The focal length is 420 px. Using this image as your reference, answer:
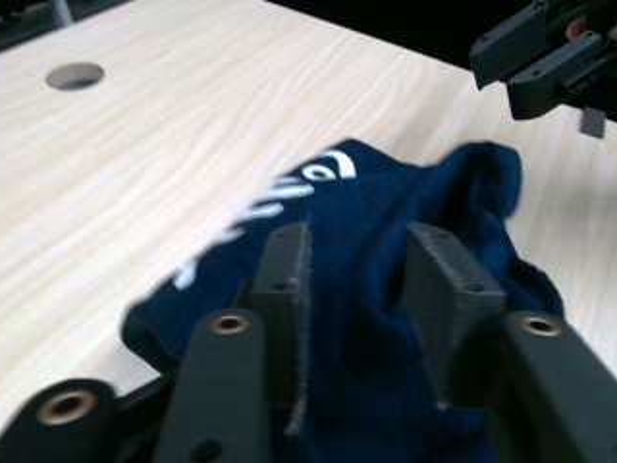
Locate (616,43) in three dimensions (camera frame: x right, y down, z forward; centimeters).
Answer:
(12.7, -7.8, 16.7)

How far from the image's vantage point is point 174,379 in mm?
67

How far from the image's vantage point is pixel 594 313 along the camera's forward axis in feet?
0.848

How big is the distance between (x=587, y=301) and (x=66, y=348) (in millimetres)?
312

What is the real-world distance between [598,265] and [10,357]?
1.199 feet

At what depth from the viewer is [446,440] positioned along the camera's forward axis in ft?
0.571

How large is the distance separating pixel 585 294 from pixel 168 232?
27.7 centimetres

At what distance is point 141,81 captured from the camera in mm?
389

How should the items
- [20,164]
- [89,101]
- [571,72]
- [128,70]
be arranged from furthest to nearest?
[128,70], [89,101], [20,164], [571,72]

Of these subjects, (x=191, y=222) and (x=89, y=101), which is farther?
(x=89, y=101)

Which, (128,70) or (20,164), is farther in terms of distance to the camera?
(128,70)

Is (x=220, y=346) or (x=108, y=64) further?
(x=108, y=64)

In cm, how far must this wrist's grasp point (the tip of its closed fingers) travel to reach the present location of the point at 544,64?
13.7

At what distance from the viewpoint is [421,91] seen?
41.1 cm

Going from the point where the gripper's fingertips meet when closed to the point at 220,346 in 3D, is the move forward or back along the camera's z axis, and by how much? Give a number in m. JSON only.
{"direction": "back", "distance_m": 0.048}

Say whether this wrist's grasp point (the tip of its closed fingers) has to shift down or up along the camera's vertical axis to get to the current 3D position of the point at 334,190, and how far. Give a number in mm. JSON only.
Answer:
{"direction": "up", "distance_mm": 27}

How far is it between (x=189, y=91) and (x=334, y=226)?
260 millimetres

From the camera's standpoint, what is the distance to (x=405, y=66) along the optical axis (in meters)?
0.440

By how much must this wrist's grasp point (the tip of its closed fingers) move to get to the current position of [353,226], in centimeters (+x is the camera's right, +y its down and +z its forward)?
(0.7, -0.9, 7.8)

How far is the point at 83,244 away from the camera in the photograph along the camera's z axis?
0.879ft

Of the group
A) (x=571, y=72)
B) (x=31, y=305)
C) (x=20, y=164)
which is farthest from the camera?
(x=20, y=164)

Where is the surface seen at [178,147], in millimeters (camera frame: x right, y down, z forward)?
(-103, -67, 333)

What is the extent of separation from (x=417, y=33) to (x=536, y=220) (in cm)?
67.0

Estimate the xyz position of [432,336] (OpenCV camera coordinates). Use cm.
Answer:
(2.6, 2.2, 8.5)

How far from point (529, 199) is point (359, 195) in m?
0.193

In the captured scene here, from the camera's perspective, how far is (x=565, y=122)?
39.3 cm

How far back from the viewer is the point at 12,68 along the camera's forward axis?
39.2 cm
